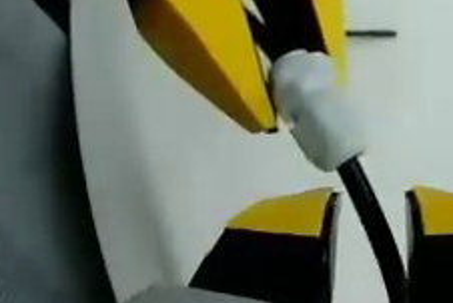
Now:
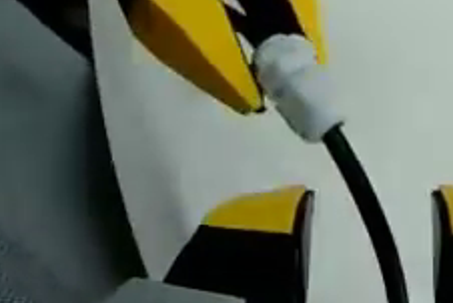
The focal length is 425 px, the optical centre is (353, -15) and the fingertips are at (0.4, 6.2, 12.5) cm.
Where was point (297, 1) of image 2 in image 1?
[324, 14]
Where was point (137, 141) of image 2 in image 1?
[106, 123]
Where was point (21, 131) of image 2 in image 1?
out of view
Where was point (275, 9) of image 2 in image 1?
[299, 21]
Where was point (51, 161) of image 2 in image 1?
[15, 133]
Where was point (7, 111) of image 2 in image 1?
out of view
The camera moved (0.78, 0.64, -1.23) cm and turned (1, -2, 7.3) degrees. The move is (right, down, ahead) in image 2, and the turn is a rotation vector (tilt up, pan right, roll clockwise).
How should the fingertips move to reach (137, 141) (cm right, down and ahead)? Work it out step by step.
In image 1: (106, 123)
Lens distortion: too large to triangulate
Estimated depth ≈ 28.2 cm
Right of the camera ≈ -16.7 cm
Down from the camera ≈ 12.0 cm
From the fingertips = (right, down, depth) − fingertips = (-16.7, 12.0, 28.2) − (0.4, 6.2, 12.5) = (-17.1, 5.8, 15.7) cm
Would closing now pinch that exact spot? no
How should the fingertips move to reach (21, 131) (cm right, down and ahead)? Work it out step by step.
In image 1: out of view, so can't triangulate
Estimated depth ≈ 22.0 cm
Right of the camera ≈ -23.7 cm
Down from the camera ≈ 10.3 cm
From the fingertips = (right, down, depth) − fingertips = (-23.7, 10.3, 22.0) − (0.4, 6.2, 12.5) = (-24.1, 4.1, 9.5) cm
Would closing now pinch that exact spot? no
